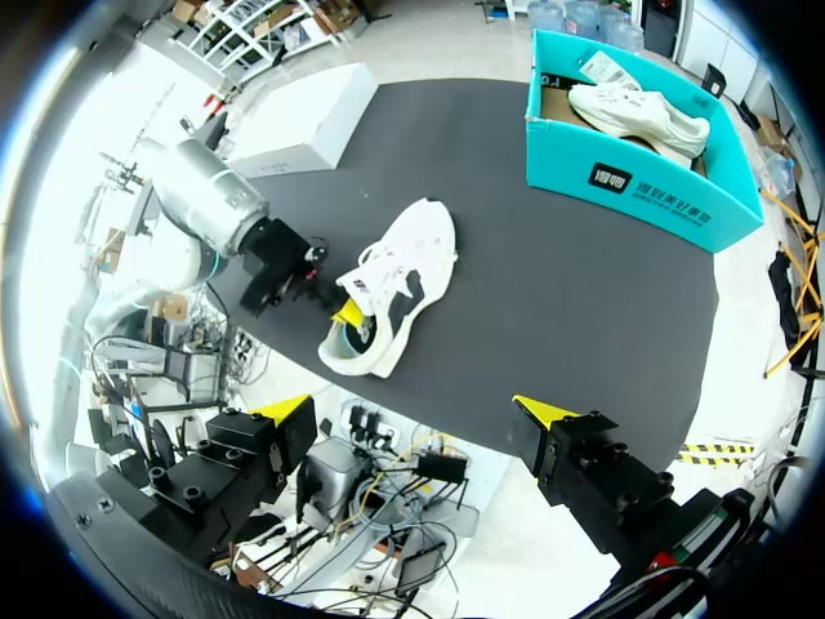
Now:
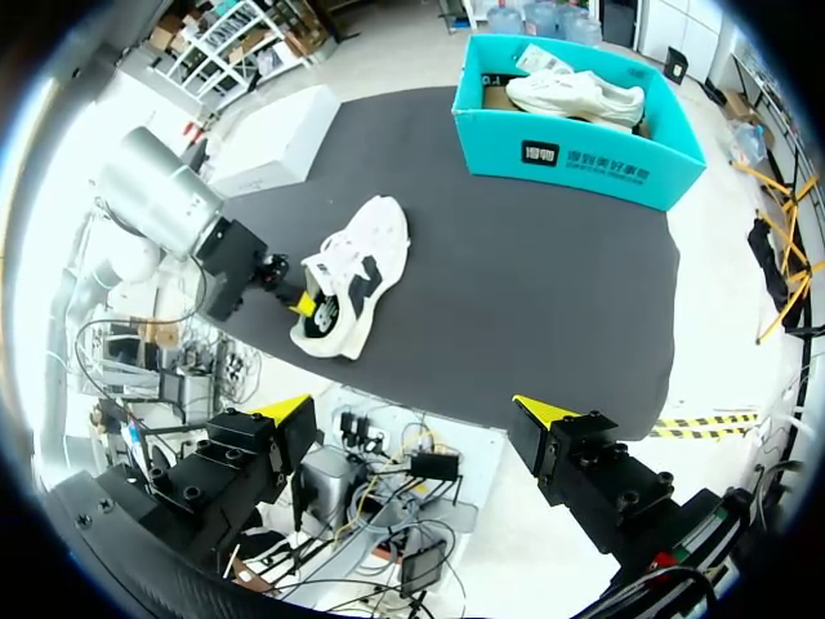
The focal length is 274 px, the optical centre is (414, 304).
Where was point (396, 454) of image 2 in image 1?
[404, 452]
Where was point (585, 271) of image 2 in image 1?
[635, 309]
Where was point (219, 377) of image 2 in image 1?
[227, 356]
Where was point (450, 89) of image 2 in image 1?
[500, 84]
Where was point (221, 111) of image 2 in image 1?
[243, 84]
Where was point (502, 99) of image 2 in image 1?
[561, 104]
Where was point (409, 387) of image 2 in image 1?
[442, 412]
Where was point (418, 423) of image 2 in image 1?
hidden
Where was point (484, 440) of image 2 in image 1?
hidden
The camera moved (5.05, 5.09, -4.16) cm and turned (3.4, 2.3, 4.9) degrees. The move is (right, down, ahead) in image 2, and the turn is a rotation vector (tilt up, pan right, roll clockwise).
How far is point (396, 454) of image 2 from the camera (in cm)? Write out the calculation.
Same point in image 1: (404, 452)
Lens distortion: too large to triangulate
Depth ~ 103.7 cm
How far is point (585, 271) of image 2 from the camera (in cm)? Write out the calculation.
Same point in image 1: (635, 309)
Lens distortion: too large to triangulate
Depth ~ 36.5 cm
